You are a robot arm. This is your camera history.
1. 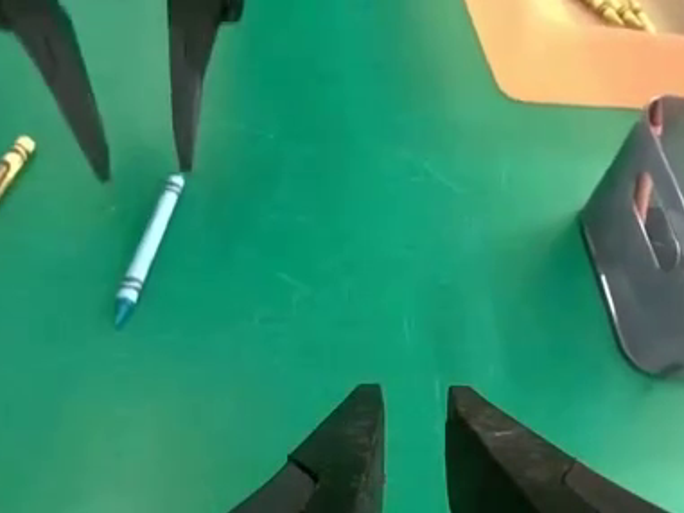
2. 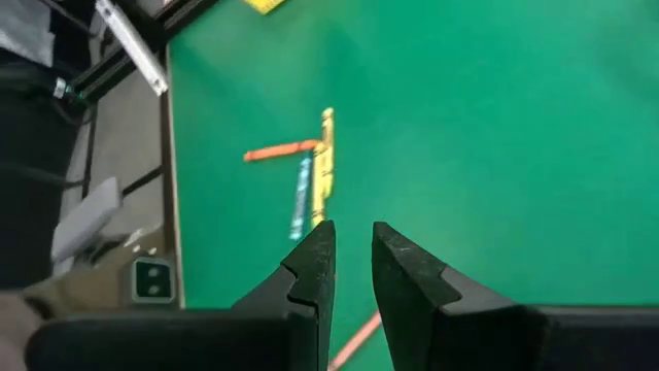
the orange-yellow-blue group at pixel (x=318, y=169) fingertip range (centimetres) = 20.7
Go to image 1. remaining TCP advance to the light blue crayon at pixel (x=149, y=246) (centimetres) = 17.9
